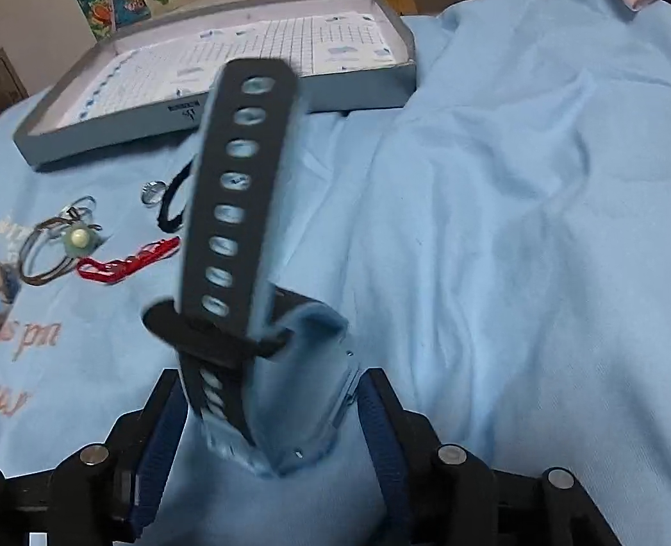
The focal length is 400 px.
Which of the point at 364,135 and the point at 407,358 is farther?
the point at 364,135

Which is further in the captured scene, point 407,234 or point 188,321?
point 407,234

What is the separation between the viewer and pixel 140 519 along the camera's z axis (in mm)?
59

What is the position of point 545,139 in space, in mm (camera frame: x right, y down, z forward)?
(92, -56, 146)

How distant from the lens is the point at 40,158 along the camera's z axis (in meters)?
0.259

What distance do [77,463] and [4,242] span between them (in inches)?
11.00

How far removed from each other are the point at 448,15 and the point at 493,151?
0.870 feet

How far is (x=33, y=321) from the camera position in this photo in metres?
0.158

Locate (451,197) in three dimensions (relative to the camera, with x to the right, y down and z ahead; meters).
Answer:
(0.047, -0.030, 0.151)

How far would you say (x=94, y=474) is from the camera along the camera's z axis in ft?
0.194

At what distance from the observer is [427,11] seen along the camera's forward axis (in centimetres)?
88.2

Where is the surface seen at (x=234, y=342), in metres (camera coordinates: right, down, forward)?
(-0.020, 0.014, 0.075)

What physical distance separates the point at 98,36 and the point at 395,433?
1.466m

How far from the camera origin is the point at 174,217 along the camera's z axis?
219 millimetres

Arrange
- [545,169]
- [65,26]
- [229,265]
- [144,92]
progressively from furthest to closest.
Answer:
1. [65,26]
2. [144,92]
3. [545,169]
4. [229,265]

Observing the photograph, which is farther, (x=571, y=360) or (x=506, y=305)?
(x=506, y=305)

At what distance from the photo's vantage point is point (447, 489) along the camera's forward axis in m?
0.069

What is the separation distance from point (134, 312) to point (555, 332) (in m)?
0.153

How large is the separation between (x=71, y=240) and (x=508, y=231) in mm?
233

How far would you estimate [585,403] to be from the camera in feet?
0.260

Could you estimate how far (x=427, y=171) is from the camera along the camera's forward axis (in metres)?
0.162

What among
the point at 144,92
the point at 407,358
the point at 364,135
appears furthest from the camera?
the point at 144,92

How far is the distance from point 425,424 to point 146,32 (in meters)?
0.517
